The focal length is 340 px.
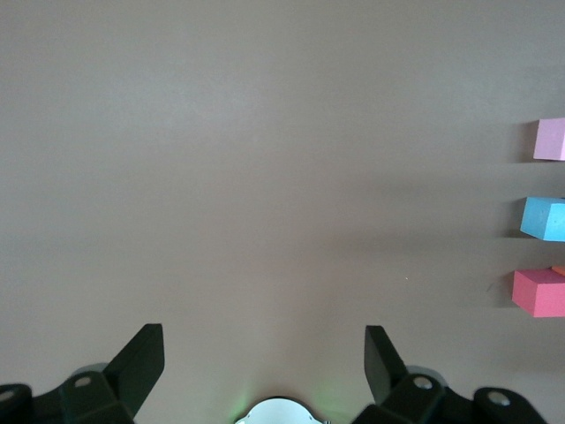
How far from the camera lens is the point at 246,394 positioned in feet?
2.281

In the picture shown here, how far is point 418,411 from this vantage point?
91 millimetres

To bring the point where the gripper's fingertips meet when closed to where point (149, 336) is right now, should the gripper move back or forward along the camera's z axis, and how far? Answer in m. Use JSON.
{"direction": "back", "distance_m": 0.027}

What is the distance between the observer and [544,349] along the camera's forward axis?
0.642m

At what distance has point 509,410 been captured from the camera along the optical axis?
0.090 metres

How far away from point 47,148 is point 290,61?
45.3 cm

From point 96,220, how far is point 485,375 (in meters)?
0.797

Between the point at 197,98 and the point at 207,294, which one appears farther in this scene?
the point at 207,294

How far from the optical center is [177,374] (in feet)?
2.271

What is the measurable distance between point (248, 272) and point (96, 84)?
41.6 centimetres

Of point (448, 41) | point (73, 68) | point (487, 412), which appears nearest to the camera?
point (487, 412)

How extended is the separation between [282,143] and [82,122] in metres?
0.349

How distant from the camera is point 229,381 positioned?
690 mm

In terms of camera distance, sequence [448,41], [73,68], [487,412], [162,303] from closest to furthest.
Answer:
[487,412]
[448,41]
[73,68]
[162,303]

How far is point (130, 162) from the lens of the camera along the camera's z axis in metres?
0.599

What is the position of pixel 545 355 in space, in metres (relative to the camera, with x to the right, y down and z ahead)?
(0.494, 0.265, 0.645)

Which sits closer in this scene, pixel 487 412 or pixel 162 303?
pixel 487 412

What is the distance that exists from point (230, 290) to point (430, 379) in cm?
56.6

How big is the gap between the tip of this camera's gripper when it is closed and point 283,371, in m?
0.571

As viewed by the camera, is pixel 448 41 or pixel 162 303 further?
pixel 162 303

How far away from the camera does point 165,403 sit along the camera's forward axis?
27.94 inches

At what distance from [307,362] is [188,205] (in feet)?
1.251

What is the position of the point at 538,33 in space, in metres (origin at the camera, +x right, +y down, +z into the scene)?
(0.390, -0.281, 0.523)

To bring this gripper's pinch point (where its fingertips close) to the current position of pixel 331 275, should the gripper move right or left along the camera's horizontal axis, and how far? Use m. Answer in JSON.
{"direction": "right", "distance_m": 0.095}

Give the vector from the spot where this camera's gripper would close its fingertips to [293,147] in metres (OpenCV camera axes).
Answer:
(0.024, -0.177, 0.415)

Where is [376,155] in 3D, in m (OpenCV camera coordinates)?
(0.153, -0.102, 0.575)

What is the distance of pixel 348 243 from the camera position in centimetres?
61.2
